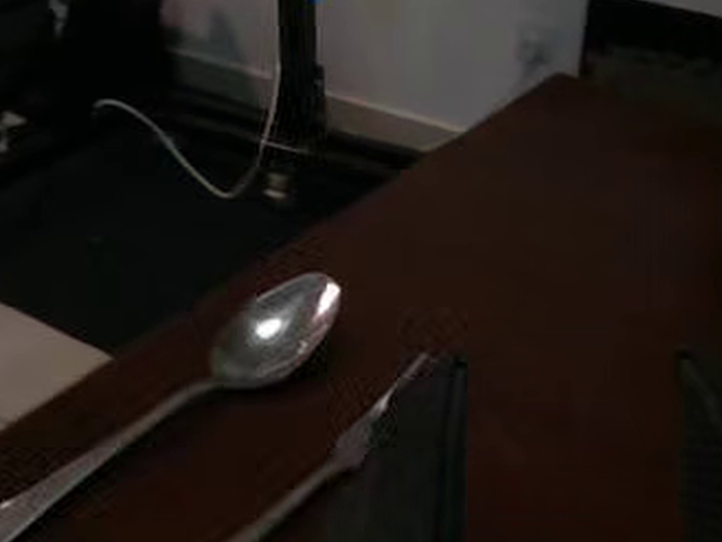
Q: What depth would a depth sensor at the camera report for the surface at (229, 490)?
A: ~29.9 cm.
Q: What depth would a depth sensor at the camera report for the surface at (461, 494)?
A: ~8.1 cm.
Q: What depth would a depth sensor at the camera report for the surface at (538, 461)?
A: ~30.8 cm.
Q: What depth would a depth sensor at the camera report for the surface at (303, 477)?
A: ~30.4 cm.
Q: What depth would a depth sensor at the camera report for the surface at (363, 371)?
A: ~35.2 cm.
